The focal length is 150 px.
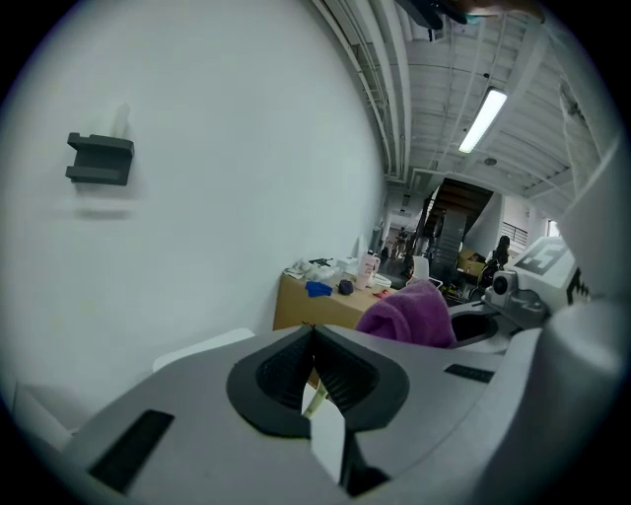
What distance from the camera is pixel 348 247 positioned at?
1.88m

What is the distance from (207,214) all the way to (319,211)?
2.495 ft

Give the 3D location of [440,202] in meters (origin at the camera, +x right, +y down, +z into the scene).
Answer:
(3.047, -1.248, 2.876)

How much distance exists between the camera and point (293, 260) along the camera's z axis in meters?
0.94

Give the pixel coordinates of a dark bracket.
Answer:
[100, 159]

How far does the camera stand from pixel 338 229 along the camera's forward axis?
1.44m

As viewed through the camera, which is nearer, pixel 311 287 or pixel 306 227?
pixel 311 287

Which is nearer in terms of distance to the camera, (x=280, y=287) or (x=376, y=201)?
(x=280, y=287)

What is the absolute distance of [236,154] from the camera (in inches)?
17.38

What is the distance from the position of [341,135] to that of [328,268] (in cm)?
107.5

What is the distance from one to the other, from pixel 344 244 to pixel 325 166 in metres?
0.96

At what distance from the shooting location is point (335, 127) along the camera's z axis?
908mm

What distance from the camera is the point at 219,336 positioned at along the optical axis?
48.1cm

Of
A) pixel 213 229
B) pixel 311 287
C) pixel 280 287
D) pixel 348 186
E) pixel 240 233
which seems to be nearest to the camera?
pixel 213 229

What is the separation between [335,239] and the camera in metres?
1.44

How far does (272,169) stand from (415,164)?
10.256 feet

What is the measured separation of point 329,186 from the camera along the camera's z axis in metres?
1.08

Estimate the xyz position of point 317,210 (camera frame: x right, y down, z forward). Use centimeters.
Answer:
(2.5, -30.8, 102.8)
